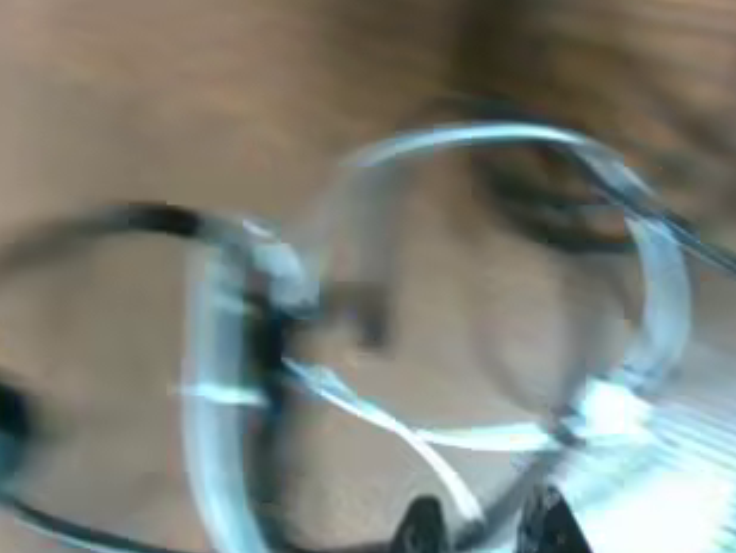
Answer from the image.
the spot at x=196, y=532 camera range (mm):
421
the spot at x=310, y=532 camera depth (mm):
363
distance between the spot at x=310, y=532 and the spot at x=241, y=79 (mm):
228
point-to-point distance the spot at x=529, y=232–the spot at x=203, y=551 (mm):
252
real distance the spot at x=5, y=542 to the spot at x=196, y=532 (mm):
220
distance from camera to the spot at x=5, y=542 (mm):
565
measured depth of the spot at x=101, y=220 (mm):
494
